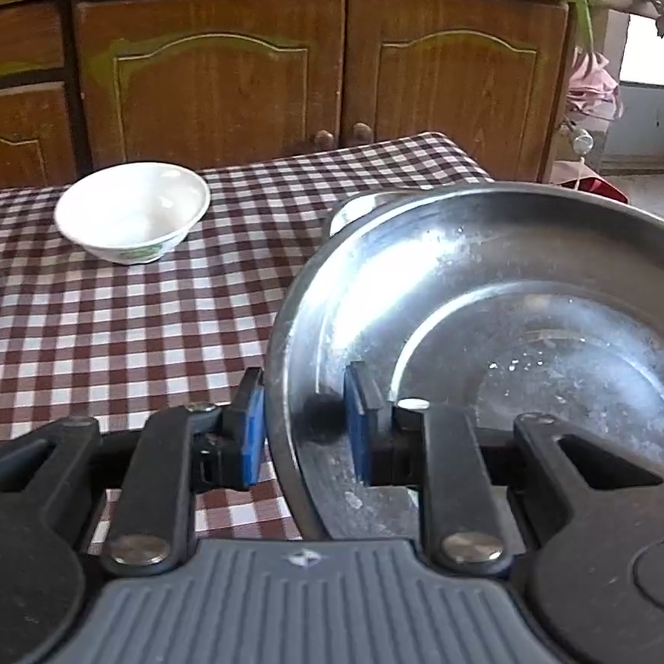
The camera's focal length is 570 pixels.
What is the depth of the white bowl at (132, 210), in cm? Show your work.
Actual size ≈ 14.9 cm
Edges: (55, 223), (209, 204)
Size in the image = sqrt((209 - 55)^2 + (223 - 204)^2) = 155 px
Depth = focal length * actual size / size in the image = 570 * 14.9 / 155 = 54.8 cm
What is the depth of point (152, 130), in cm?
77.6
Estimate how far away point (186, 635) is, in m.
0.046
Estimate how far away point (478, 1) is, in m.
0.748
